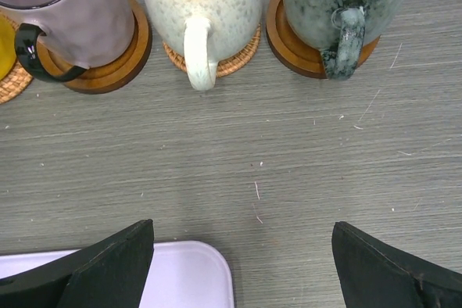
Estimate how much forward motion is left before the fingertips come level with the woven-looking coaster seen at <235, 62>.
Answer:
0.196m
what sideways move puts the gripper in line with the woven-looking coaster seen at <235, 62>?
Answer:
left 0.008m
